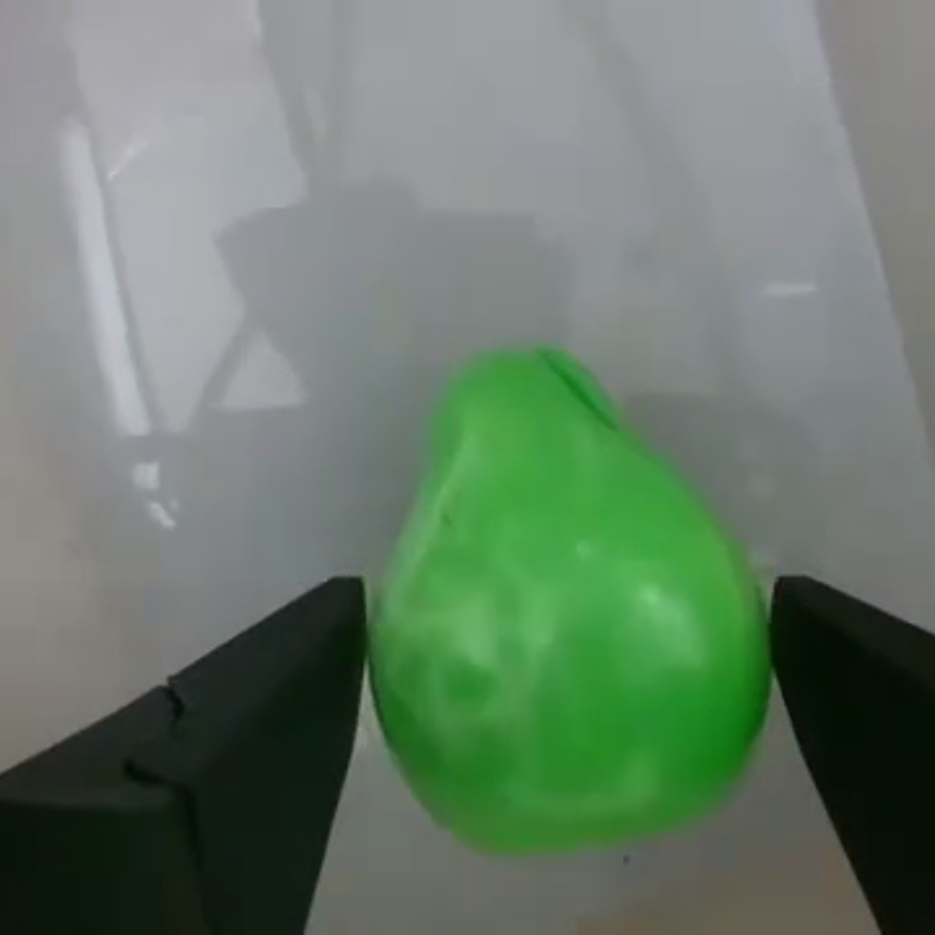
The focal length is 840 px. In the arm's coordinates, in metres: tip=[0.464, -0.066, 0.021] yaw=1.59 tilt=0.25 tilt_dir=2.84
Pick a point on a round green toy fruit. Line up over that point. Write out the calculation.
Round green toy fruit: pixel (559, 635)
Where the gripper would land: (578, 622)
Offset right in the image ≈ -0.006 m
Offset up in the image ≈ 0.006 m
Image right, in the arm's axes = (cos(yaw), sin(yaw)) = (cos(1.59), sin(1.59)) = (-0.019, 1.000)
Image up, in the arm's axes = (-sin(yaw), cos(yaw)) = (-1.000, -0.019)
Move = offset right * image right + offset up * image up = -0.006 * (-0.019, 1.000) + 0.006 * (-1.000, -0.019) = (-0.006, -0.006) m
Target = tip + move = (0.464, -0.066) + (-0.006, -0.006) = (0.458, -0.072) m
Length of the move = sqrt((-0.006)^2 + (-0.006)^2) = 0.008 m
Lined up before the move (within 0.02 m)? 0.008 < 0.02, so yes
